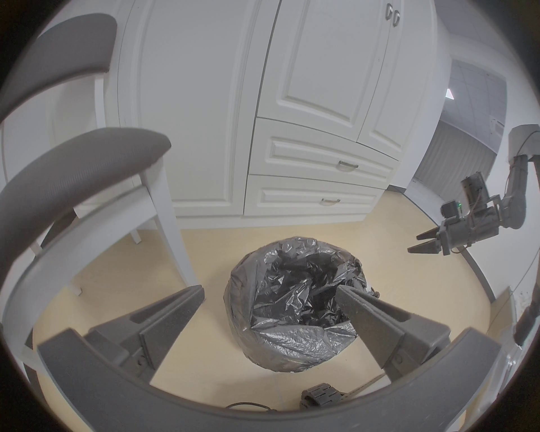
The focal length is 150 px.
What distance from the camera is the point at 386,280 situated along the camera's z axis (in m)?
0.542

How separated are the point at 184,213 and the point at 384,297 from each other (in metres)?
0.896

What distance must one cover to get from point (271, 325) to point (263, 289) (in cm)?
6.6

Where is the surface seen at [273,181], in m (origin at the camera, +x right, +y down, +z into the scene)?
(0.015, -0.128, 0.520)

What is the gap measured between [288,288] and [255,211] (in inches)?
14.55

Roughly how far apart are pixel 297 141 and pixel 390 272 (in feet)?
2.488

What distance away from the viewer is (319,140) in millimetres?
448

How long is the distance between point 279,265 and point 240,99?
0.422 m

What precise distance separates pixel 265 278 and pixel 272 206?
388mm

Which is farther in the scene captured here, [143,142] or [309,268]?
[309,268]

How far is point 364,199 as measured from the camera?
0.727 metres

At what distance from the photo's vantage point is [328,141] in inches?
17.95

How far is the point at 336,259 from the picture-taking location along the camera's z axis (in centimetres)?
28.5

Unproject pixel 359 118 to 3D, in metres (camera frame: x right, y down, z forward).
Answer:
(0.329, -0.359, 0.416)

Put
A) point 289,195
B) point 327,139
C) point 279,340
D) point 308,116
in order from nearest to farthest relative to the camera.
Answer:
point 279,340 → point 308,116 → point 327,139 → point 289,195

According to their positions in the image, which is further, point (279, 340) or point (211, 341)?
point (211, 341)

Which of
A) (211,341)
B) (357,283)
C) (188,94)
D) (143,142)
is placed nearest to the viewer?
(143,142)

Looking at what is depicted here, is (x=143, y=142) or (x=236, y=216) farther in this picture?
(x=236, y=216)

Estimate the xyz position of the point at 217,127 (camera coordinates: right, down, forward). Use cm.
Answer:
(-14.5, -24.7, 35.5)

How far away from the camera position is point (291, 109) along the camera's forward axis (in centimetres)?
36.5

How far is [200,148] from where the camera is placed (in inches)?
14.98

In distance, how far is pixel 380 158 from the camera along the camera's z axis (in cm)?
55.6

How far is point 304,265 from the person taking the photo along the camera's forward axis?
0.991 ft
